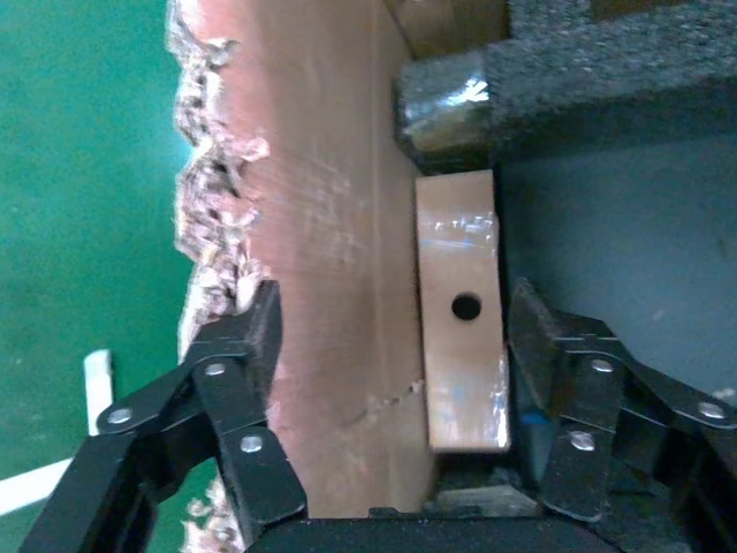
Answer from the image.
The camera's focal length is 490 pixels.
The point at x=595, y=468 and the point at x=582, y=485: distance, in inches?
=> 0.2 in
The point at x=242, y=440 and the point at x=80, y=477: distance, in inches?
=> 1.1 in
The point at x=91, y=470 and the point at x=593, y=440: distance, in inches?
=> 3.5 in
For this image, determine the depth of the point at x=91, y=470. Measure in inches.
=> 3.4 in
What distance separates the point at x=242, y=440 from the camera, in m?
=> 0.090 m
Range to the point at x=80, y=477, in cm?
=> 8.4 cm
